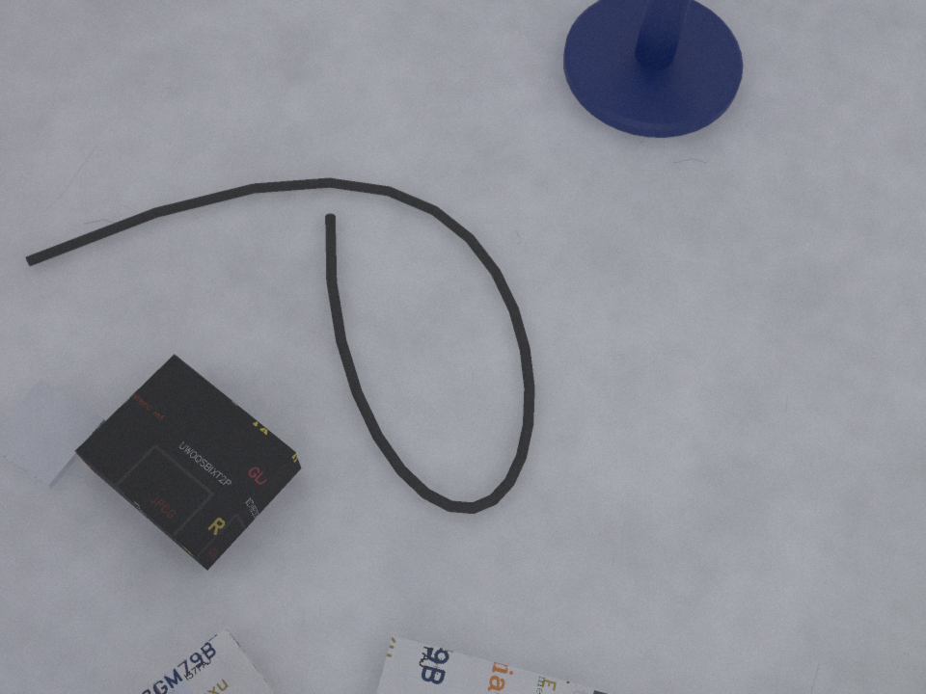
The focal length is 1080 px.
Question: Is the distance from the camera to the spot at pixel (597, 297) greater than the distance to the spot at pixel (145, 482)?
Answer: Yes.

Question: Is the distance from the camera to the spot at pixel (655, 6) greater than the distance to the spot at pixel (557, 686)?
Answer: Yes.

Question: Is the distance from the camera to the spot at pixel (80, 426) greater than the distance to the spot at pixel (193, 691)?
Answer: Yes.

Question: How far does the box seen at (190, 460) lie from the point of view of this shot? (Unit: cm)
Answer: 58.6 cm.

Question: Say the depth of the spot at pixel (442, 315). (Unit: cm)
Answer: 66.0 cm.

